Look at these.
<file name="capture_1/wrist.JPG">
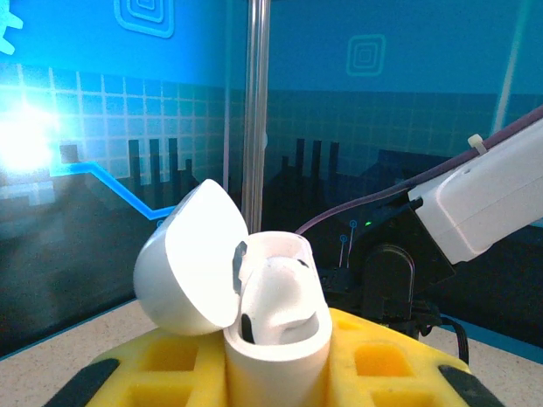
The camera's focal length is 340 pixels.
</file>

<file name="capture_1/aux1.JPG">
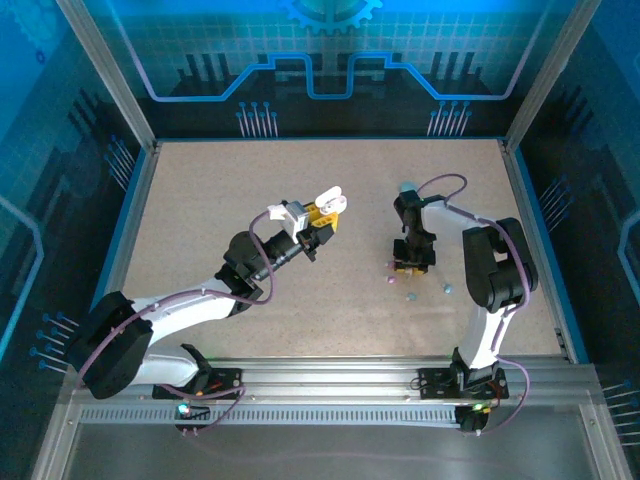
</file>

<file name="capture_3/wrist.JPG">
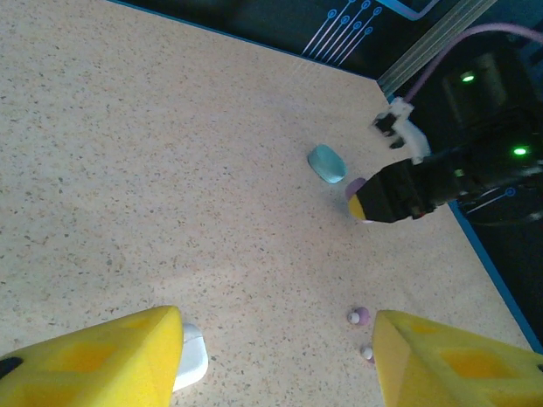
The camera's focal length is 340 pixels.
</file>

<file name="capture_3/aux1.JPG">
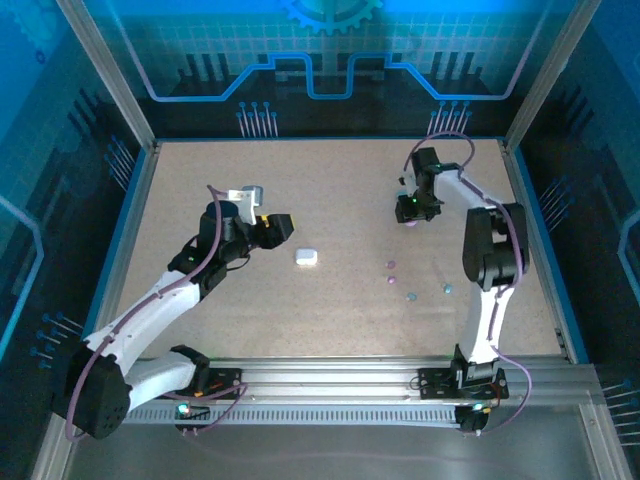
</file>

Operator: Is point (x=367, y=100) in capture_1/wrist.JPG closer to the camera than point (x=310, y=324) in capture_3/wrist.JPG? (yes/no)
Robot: no
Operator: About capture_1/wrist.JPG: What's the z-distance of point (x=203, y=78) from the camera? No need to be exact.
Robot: ~700 millimetres
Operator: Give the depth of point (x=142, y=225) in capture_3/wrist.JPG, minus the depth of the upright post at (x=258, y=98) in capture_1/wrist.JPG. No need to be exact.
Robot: -485 millimetres
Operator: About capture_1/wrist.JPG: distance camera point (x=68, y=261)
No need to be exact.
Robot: ~553 millimetres
